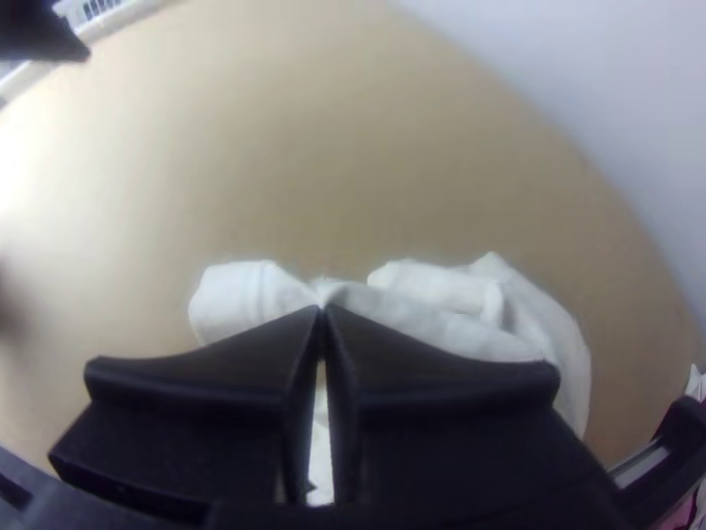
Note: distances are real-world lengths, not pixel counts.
point (229, 109) to point (427, 278) dist	24.7 cm
point (229, 109) z-depth	29.5 cm
direct distance point (143, 178)–point (123, 407)	28.5 cm
range delta point (504, 119) minus point (427, 278)	12.6 cm
measured depth of point (143, 178)	25.4 cm
point (121, 282) / point (484, 206) distance	33.3 cm
